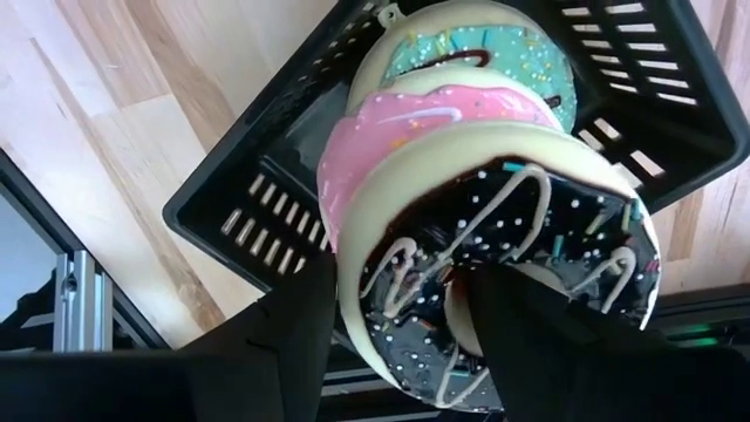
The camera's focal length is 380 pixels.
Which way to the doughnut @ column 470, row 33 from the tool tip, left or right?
Right, I think.
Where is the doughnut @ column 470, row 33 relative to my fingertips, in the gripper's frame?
It's 1.5 cm to the right, 6.4 cm up and 1.5 cm forward.
